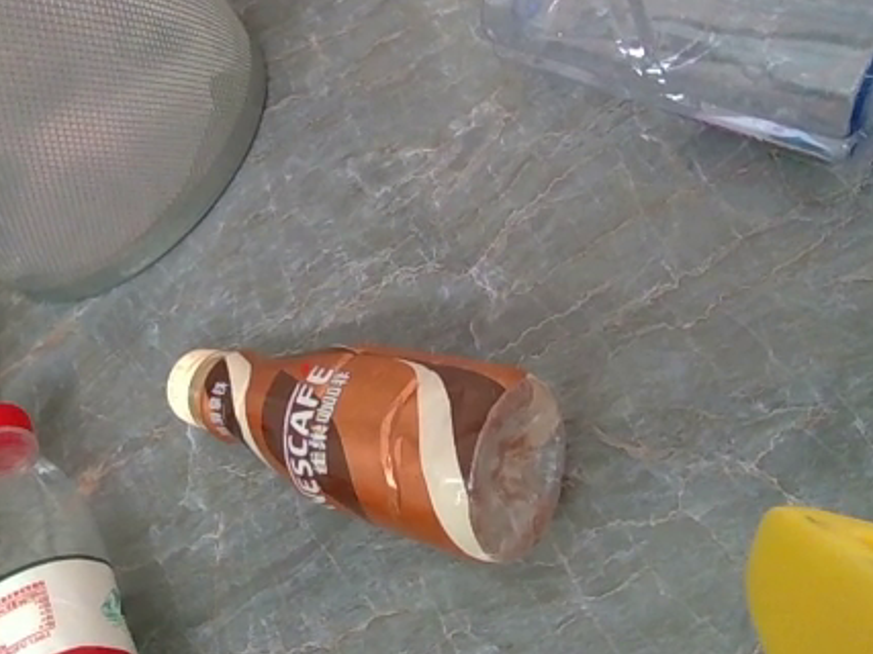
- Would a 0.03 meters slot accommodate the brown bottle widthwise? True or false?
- False
